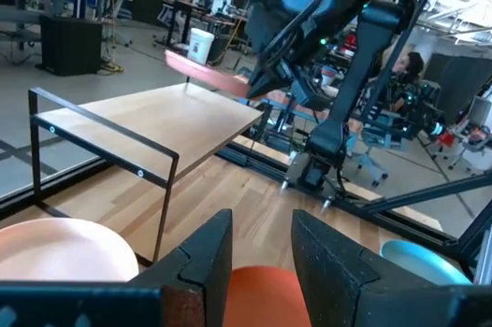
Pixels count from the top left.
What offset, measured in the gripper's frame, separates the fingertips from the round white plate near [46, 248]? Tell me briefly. Shift 25.8cm to the left, 17.1cm down and 23.0cm forward.
